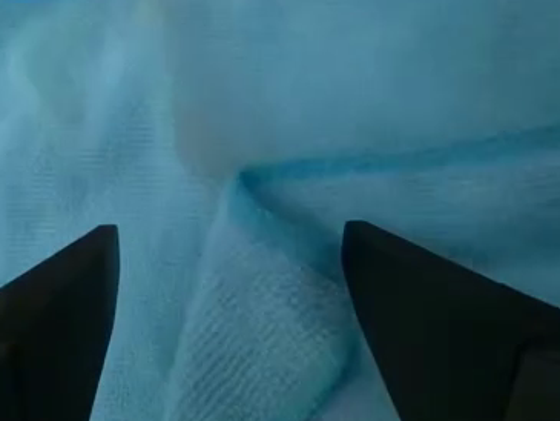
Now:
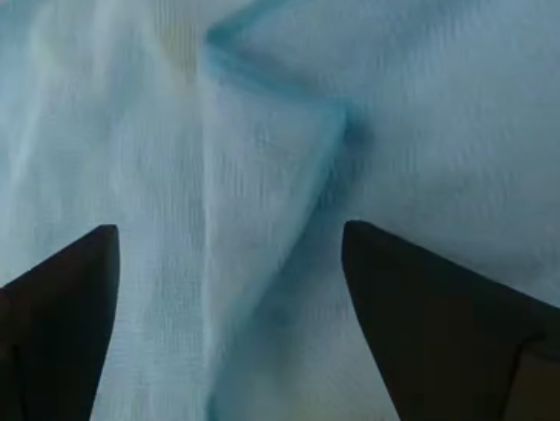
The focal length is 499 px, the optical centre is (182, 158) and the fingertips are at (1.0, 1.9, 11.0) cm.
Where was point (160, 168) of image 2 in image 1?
[138, 261]
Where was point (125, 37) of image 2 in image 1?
[130, 103]
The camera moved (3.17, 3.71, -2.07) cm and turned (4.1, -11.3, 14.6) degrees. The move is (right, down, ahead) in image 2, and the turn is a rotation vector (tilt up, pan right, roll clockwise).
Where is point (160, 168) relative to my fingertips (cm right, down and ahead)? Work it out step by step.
Match in image 1: (138, 261)
Lens distortion: small
With the camera's turn undone = (138, 261) rotated by (-4.1, 11.3, -14.6) degrees = (269, 295)
Shift in y = 295 - 168 = 127 px
Pixels from centre = 295 - 158 = 137 px
Depth = (focal length · move down - pixels from centre · move ahead) / shift = (499 · 3.71 - 137 · (-2.07)) / 127 = (1851.29 - (-283.59)) / 127 = 2134.88 / 127 = 16.8 cm
Right of the camera = (x - centre x) · depth / focal length = (160 - 182) · 16.8 / 499 = -0.7 cm
Down from the camera = (y - centre y) · depth / focal length = (168 - 158) · 16.8 / 499 = 0.3 cm
Offset = (right, down, depth) - fingertips = (-0.7, 0.3, 16.8) - (1.0, 1.9, 11.0) = (-1.7, -1.6, 5.8) cm
Would closing now pinch that exact spot? no
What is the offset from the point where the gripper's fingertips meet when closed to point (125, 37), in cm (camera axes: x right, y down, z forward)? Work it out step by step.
Match in image 1: (130, 103)
Lens distortion: small
With the camera's turn undone = (130, 103) rotated by (-4.1, 11.3, -14.6) degrees = (220, 141)
Shift in y = 141 - 37 = 104 px
Pixels from centre = 141 - 158 = -17 px
Depth = (focal length · move down - pixels from centre · move ahead) / shift = (499 · 3.71 - (-17) · (-2.07)) / 104 = (1851.29 - 35.19) / 104 = 1816.1 / 104 = 17.5 cm
Right of the camera = (x - centre x) · depth / focal length = (125 - 182) · 17.5 / 499 = -2.0 cm
Down from the camera = (y - centre y) · depth / focal length = (37 - 158) · 17.5 / 499 = -4.2 cm
Offset = (right, down, depth) - fingertips = (-2.0, -4.2, 17.5) - (1.0, 1.9, 11.0) = (-3.0, -6.1, 6.5) cm
Would closing now pinch that exact spot? no
